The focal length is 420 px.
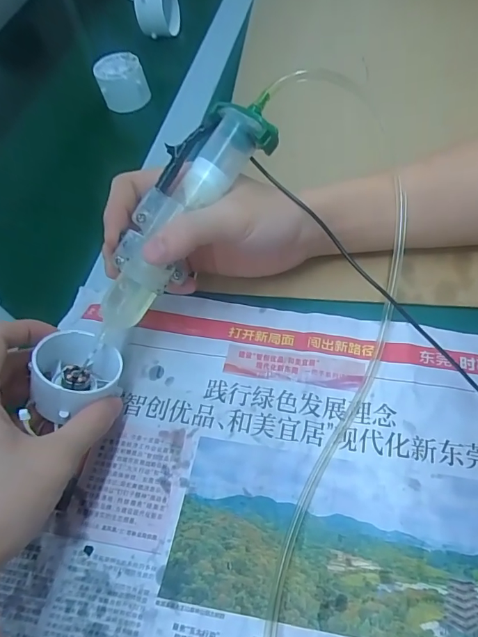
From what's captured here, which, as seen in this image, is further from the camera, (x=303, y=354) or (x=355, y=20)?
(x=355, y=20)

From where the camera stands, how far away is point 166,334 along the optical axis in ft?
1.064

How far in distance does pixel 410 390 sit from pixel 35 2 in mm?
1457

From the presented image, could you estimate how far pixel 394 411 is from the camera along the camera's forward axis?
0.885ft

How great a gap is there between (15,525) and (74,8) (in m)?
1.427

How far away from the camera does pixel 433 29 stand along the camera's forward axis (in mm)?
532

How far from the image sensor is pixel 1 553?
18.3 cm

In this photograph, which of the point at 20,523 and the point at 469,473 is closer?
the point at 20,523

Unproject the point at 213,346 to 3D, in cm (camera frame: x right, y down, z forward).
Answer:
(-1.8, 2.2, 31.5)

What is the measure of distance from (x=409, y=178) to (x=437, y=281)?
0.266 feet

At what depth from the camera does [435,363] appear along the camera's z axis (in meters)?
0.285

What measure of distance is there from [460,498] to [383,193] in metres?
0.212

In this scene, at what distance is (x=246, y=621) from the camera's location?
216mm

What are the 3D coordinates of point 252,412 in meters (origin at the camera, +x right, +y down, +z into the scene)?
(0.010, 0.064, 0.283)

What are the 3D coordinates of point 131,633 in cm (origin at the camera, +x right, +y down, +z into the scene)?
(-5.8, 17.0, 22.1)

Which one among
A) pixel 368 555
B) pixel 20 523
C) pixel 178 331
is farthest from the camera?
pixel 178 331

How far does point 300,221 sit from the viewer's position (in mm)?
294

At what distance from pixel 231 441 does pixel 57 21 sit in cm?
144.2

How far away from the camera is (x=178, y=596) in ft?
0.744

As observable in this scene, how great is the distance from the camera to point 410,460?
25.1 centimetres

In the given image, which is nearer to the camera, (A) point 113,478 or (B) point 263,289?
(A) point 113,478

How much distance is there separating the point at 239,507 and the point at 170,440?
0.208ft

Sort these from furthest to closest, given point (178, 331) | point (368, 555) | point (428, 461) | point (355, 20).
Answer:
point (355, 20), point (178, 331), point (428, 461), point (368, 555)
